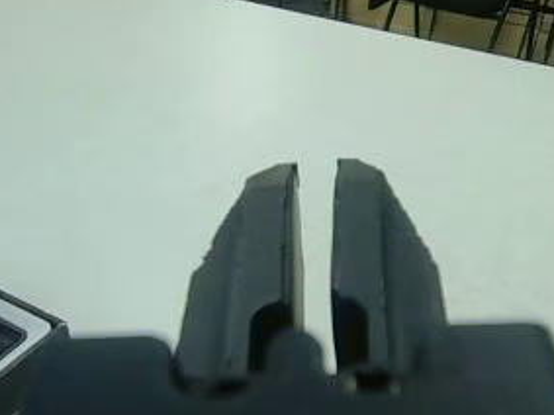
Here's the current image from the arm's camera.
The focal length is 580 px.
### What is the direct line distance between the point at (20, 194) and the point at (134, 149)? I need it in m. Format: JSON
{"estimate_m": 0.082}

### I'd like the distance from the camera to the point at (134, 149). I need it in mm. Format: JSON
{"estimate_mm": 412}

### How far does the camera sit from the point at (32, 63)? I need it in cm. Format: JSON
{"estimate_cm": 53.9}

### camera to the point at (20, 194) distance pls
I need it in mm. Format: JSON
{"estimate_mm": 359}

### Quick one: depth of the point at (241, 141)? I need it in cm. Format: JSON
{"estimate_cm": 42.7}

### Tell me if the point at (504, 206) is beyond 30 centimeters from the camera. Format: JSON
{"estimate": true}

